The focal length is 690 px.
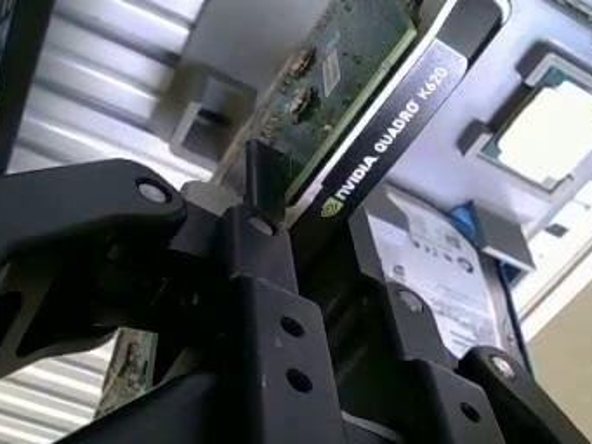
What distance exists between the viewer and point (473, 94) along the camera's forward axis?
13.19 inches

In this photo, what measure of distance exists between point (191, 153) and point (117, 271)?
215mm

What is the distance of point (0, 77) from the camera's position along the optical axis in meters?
0.313

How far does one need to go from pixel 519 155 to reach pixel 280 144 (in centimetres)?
22.3

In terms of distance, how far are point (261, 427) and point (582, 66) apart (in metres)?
0.305

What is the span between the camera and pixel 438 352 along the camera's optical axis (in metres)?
0.110

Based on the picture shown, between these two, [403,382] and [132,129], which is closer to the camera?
[403,382]

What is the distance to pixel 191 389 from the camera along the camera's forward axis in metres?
0.081

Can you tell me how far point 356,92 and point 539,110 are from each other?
22.6 cm

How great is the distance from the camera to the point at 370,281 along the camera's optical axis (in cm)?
12.4

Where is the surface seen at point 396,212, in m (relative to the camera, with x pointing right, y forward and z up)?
(0.049, 0.339, 0.005)

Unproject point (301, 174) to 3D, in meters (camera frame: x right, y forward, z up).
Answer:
(0.001, 0.130, 0.009)

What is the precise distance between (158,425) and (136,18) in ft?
0.916

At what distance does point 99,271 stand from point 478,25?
0.245 feet

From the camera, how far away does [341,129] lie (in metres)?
0.125

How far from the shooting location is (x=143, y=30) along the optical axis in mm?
323

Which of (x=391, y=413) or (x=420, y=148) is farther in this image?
(x=420, y=148)

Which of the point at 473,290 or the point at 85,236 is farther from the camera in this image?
the point at 473,290

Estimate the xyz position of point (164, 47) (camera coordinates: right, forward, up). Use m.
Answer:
(-0.064, 0.328, 0.084)

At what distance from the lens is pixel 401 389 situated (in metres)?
0.099

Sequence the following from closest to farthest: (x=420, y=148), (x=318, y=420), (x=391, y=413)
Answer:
(x=318, y=420) → (x=391, y=413) → (x=420, y=148)

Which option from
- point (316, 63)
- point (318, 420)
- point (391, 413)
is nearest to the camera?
point (318, 420)

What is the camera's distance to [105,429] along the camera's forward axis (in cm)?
7.0
